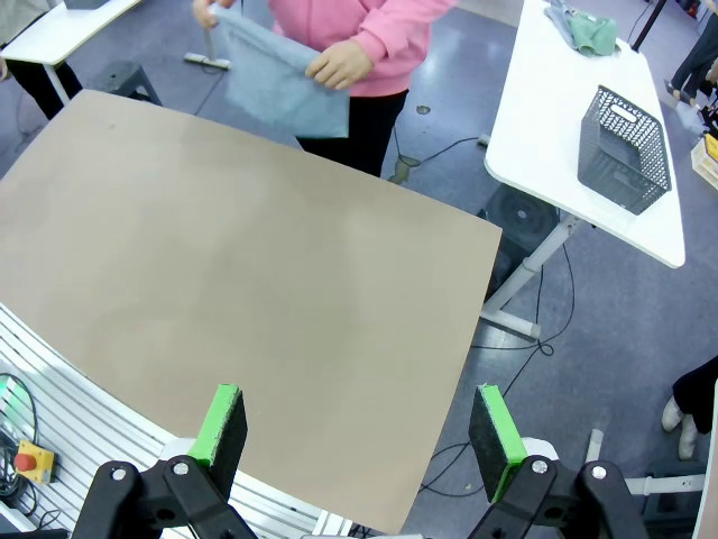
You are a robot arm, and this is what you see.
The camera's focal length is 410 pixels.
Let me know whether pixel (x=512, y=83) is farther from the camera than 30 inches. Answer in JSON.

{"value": true}

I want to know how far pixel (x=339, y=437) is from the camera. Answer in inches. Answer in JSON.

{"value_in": 23.3}

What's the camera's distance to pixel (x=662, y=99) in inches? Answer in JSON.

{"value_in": 103.5}

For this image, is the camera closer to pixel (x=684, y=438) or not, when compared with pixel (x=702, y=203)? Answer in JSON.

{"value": true}

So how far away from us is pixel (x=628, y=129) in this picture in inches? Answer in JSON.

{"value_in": 36.8}

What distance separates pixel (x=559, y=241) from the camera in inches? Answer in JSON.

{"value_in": 42.5}

